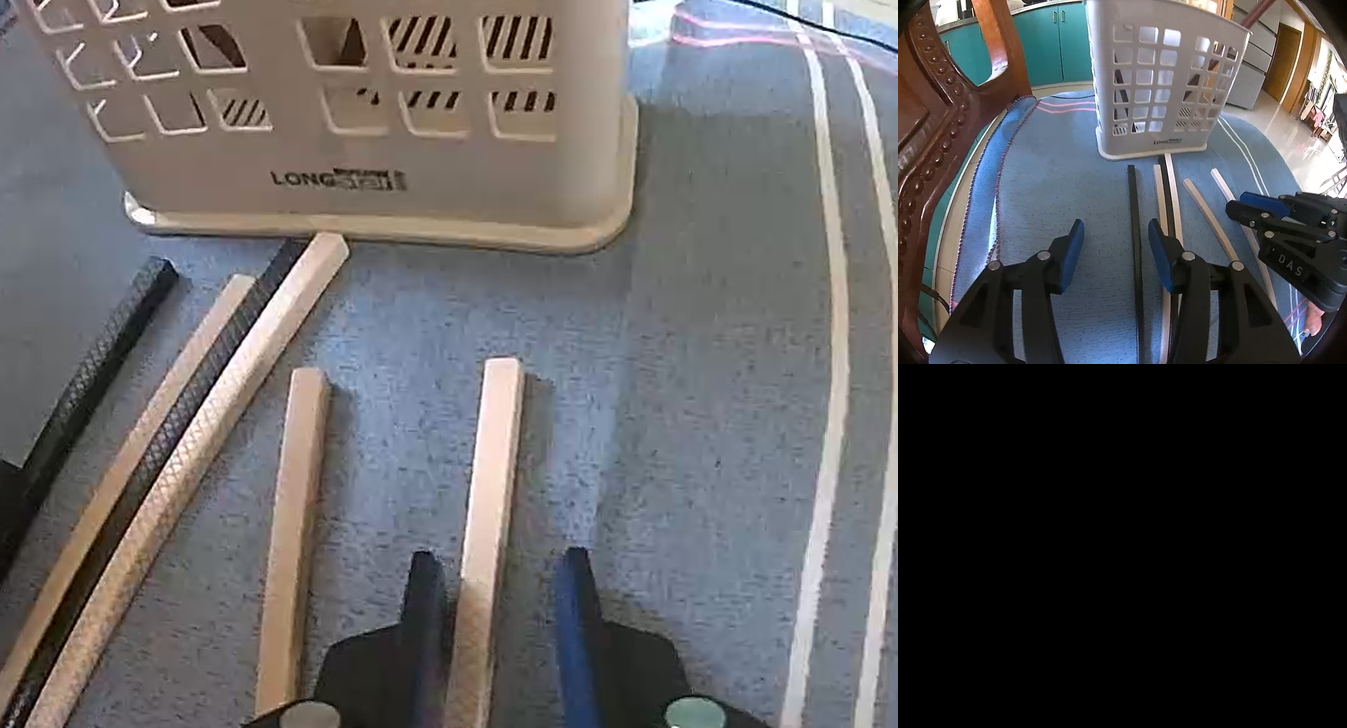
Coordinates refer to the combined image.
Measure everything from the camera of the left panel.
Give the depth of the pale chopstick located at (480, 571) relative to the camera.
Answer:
4.8 inches
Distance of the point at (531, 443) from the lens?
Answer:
5.4 inches
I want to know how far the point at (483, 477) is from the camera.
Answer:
5.2 inches
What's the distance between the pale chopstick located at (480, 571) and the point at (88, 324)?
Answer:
4.5 inches
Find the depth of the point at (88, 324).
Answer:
6.7 inches
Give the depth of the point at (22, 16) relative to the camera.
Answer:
5.3 inches
